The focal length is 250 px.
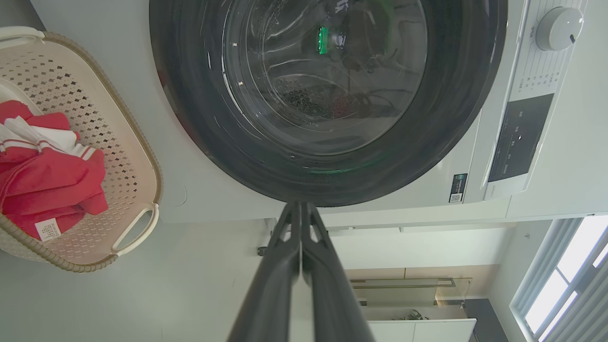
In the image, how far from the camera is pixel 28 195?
0.281m

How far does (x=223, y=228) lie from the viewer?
956 mm

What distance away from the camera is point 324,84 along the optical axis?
41.6 centimetres

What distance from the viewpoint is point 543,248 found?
2.158 meters

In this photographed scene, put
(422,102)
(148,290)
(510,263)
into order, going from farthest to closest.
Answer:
(510,263)
(148,290)
(422,102)

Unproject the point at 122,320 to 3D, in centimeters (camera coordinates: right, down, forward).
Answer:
(-35.8, 29.5, 48.8)

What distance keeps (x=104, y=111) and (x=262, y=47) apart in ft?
0.851

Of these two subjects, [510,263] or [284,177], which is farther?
[510,263]

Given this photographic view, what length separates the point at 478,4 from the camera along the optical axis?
26.9cm

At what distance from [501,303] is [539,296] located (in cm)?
56.5

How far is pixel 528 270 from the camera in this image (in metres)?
2.308

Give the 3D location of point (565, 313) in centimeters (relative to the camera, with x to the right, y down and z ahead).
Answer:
(223.7, 121.8, 203.0)

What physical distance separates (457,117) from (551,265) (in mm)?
2846

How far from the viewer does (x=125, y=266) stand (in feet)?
1.677

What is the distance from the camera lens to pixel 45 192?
29.0 cm

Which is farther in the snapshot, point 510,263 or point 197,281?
point 510,263

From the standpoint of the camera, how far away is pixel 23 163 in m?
0.258

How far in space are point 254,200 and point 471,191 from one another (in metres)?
0.414

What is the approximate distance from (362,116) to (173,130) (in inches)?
12.84

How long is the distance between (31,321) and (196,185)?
0.997 ft

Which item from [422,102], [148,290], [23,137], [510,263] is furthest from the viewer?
[510,263]

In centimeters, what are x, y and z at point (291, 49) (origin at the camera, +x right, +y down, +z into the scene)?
(-2.0, -19.0, 39.3)
